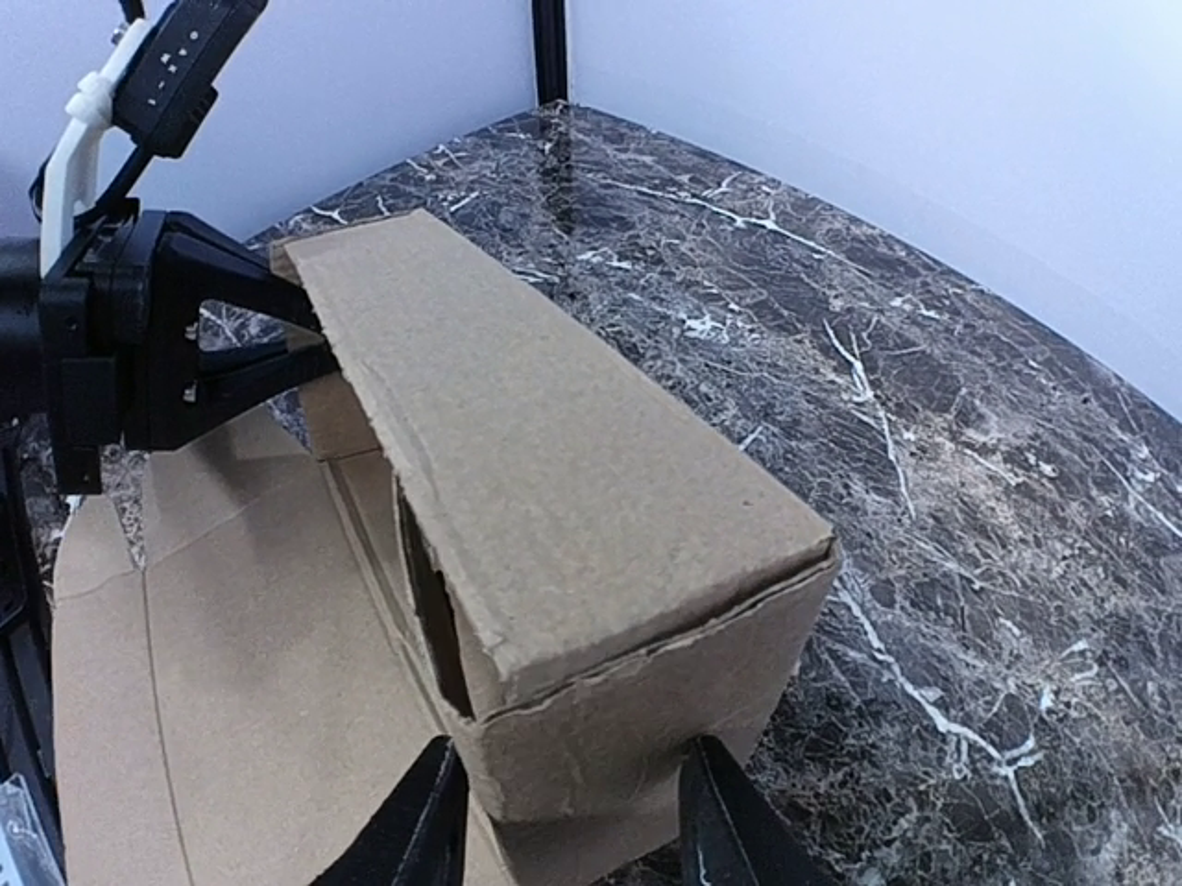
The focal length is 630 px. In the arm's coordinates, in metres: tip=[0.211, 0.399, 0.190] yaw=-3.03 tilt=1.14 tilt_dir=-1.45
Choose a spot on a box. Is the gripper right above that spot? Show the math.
Box: pixel (519, 558)
Spot straight below the gripper: (575, 765)
Gap right in the image ≈ -0.007 m
Gap up in the image ≈ 0.021 m
Image right, in the arm's axes = (cos(yaw), sin(yaw)) = (cos(-3.03), sin(-3.03)) = (-0.994, -0.111)
Image up, in the arm's axes = (-sin(yaw), cos(yaw)) = (0.111, -0.994)
Move = gap right * image right + gap up * image up = -0.007 * (-0.994, -0.111) + 0.021 * (0.111, -0.994) = (0.009, -0.020) m
Goal = tip + move = (0.211, 0.399) + (0.009, -0.020) = (0.220, 0.379) m
Length of the move = sqrt(0.009^2 + (-0.020)^2) = 0.022 m
Lined up (within 0.02 m)? 0.022 >= 0.02, so no
